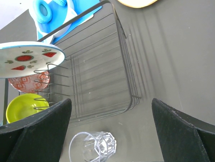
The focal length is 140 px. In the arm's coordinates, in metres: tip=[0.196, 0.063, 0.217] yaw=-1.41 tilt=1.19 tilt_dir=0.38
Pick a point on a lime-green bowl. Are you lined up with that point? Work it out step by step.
Lime-green bowl: at (23, 108)
Where the gripper would land if it went straight down: (154, 111)
Error right in the image ≈ -0.370 m
Error up in the image ≈ 0.012 m
Image right, in the arm's axes = (cos(yaw), sin(yaw)) = (cos(-1.41), sin(-1.41)) = (0.160, -0.987)
Image up, in the arm's axes = (-sin(yaw), cos(yaw)) = (0.987, 0.160)
Move = error right · image right + error up · image up = -0.370 · (0.160, -0.987) + 0.012 · (0.987, 0.160) = (-0.047, 0.367) m
Target = tip + move = (0.196, 0.063) + (-0.047, 0.367) = (0.149, 0.430) m
Length of the move = √((-0.047)² + 0.367²) = 0.370 m
Lined up (within 0.02 m)? 0.370 ≥ 0.02, so no
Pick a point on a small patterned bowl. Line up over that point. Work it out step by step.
Small patterned bowl: at (27, 84)
Where the gripper would land if it went straight down: (154, 111)
Error right in the image ≈ -0.388 m
Error up in the image ≈ 0.089 m
Image right, in the arm's axes = (cos(yaw), sin(yaw)) = (cos(-1.41), sin(-1.41)) = (0.160, -0.987)
Image up, in the arm's axes = (-sin(yaw), cos(yaw)) = (0.987, 0.160)
Move = error right · image right + error up · image up = -0.388 · (0.160, -0.987) + 0.089 · (0.987, 0.160) = (0.026, 0.397) m
Target = tip + move = (0.196, 0.063) + (0.026, 0.397) = (0.222, 0.460) m
Length of the move = √(0.026² + 0.397²) = 0.398 m
Already lined up (within 0.02 m)? 0.398 ≥ 0.02, so no
